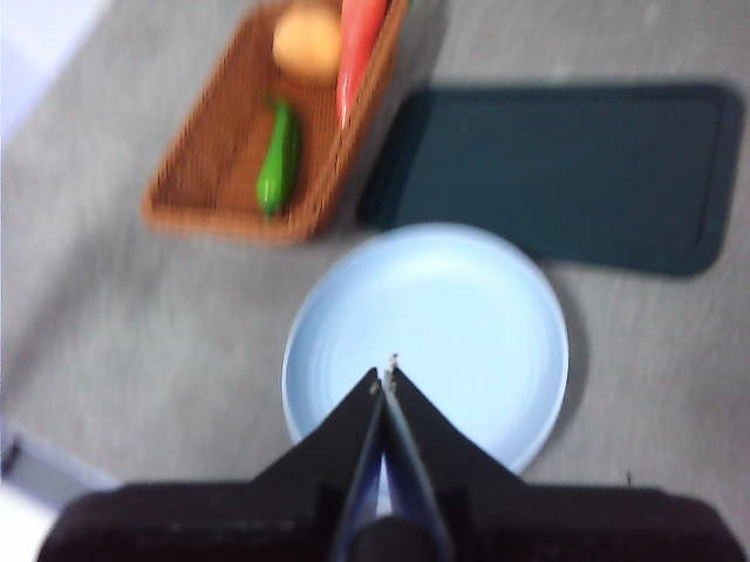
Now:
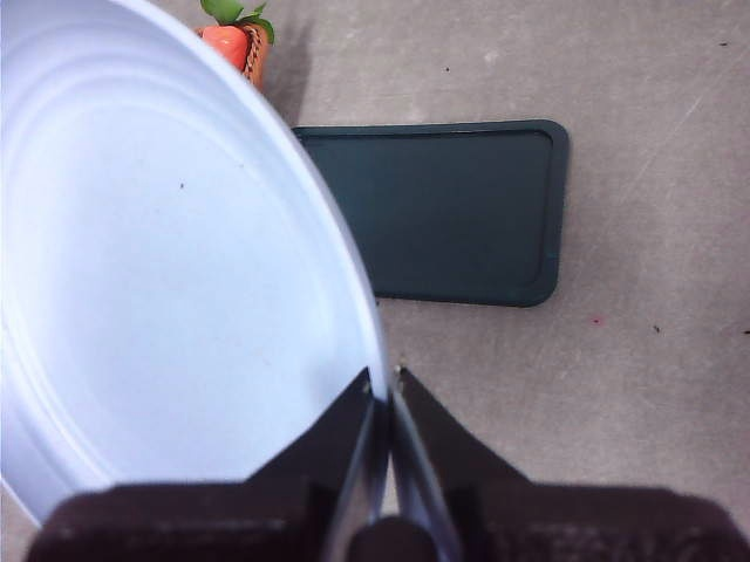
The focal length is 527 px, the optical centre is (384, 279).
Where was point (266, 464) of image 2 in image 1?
on the gripper
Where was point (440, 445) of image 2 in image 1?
on the gripper
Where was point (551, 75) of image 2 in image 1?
[721, 34]
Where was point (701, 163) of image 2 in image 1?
out of view
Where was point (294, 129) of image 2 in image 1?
[428, 87]
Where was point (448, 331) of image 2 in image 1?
[579, 298]
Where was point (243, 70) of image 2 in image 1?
[384, 24]
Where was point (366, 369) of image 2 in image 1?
on the gripper
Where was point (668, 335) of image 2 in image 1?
out of view
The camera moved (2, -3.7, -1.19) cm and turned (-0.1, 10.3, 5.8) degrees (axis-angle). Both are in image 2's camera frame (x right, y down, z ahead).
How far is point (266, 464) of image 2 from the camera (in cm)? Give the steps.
Same point in image 1: it moves with the camera, so can't triangulate
Estimated depth ≈ 8.4 cm
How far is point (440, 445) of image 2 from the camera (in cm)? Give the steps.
Same point in image 1: it moves with the camera, so can't triangulate
Estimated depth ≈ 9.1 cm
